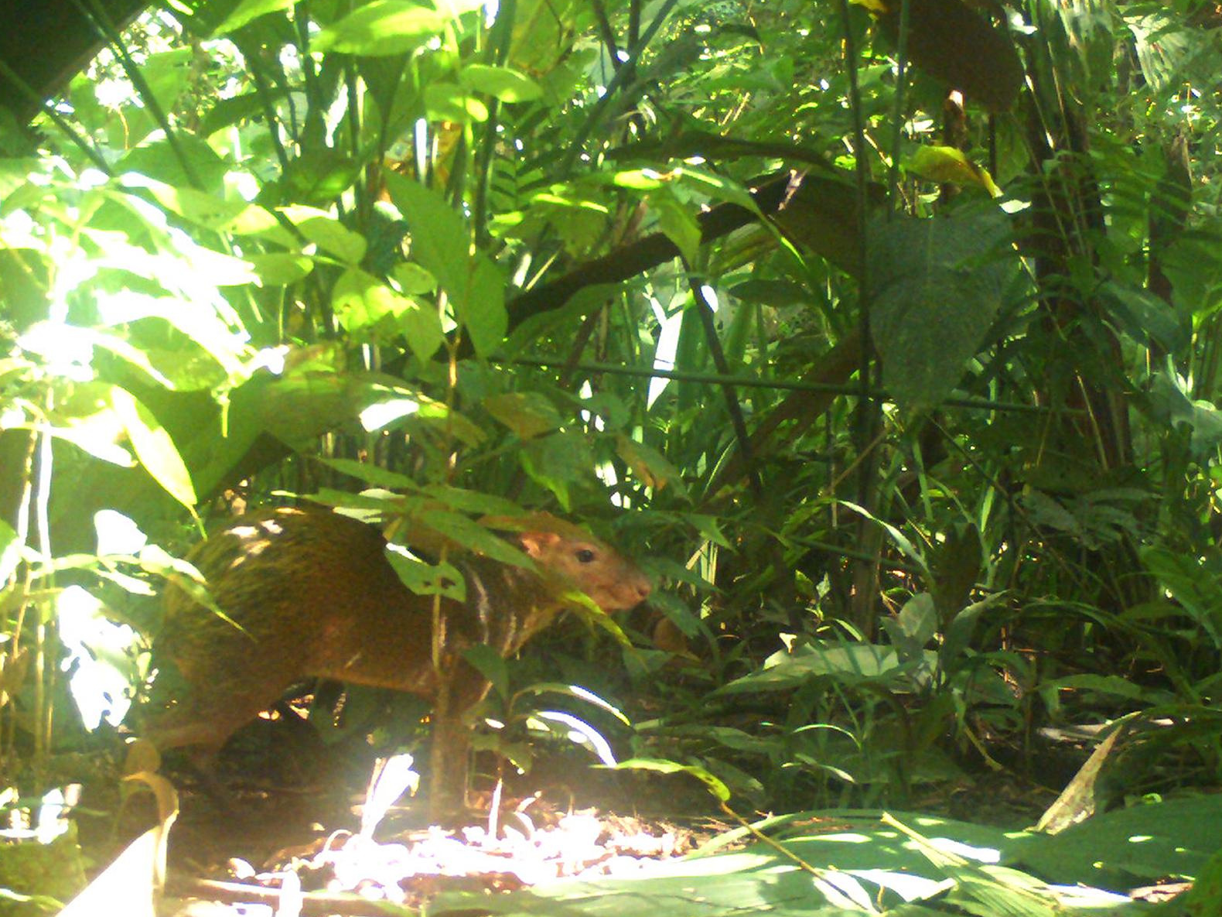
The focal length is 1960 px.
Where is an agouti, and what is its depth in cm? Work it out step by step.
Pixel: (361, 621)
Opposite edges: (155, 649), (649, 590)
Apparent span = √((649 - 155)² + (649 - 590)²) = 498 px
Physical span ≈ 48.0 cm
Distance from the camera = focal length × physical span / apparent span = 1960 × 48.0 / 498 = 188.9 cm
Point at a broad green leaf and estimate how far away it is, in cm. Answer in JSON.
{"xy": [1206, 832], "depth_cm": 154.7}
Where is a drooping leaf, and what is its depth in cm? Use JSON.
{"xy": [932, 11], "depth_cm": 228.6}
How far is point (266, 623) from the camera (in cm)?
185.1
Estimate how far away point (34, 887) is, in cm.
153.5
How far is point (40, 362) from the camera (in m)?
1.544
